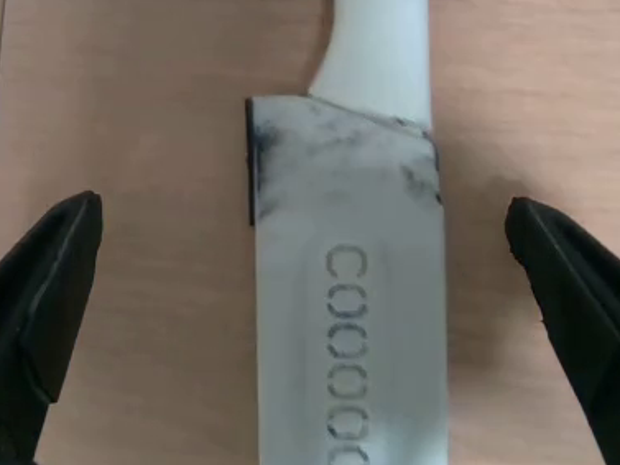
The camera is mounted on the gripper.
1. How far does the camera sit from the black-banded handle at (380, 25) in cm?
About 14.6 cm from the camera.
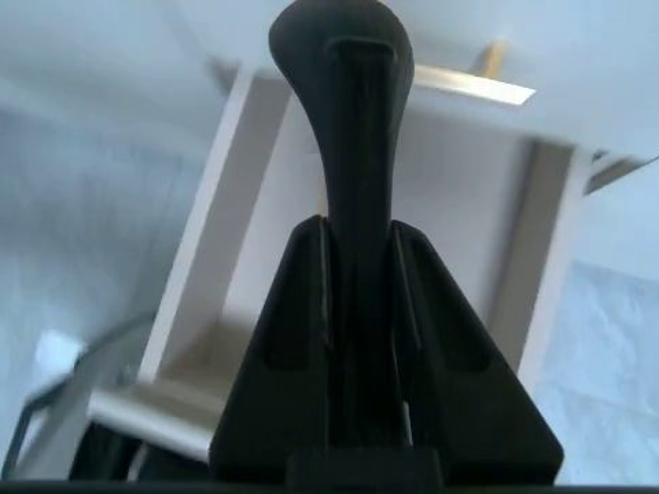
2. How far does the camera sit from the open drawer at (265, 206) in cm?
About 56.9 cm from the camera.
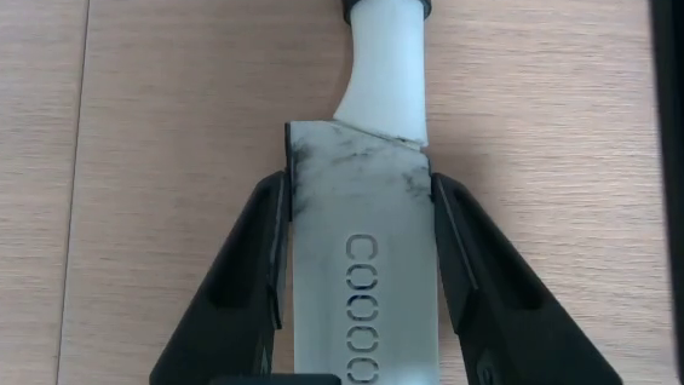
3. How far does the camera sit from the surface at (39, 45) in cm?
About 14.8 cm from the camera.
